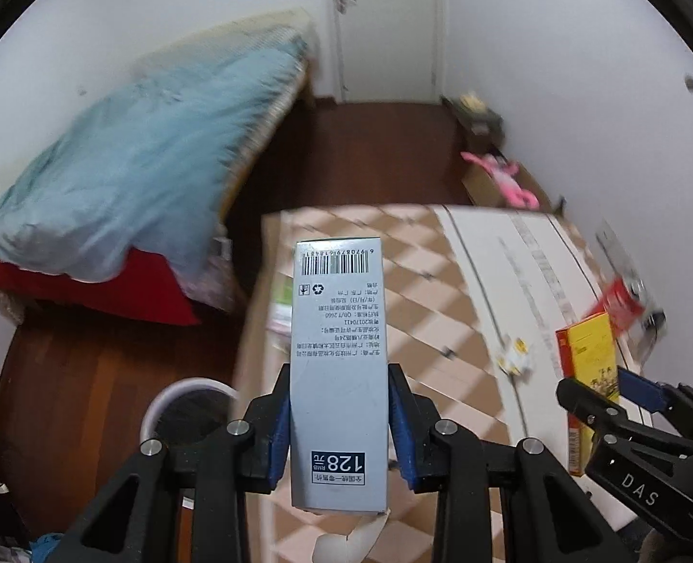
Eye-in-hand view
The distance between the lens and the point at (88, 278) is 56.6 cm.
The z-distance from the camera to the worktop @ (434, 276) is 41.0 cm.
Seen from the camera, the point at (267, 255) lies at a depth of 48.0 cm.
Measured in 3D, the distance from the round white-rimmed bin @ (184, 415) to the worktop @ (434, 276) is 55.8 cm.
Along the camera's viewing axis, the round white-rimmed bin @ (184, 415) is 50.8 cm out.
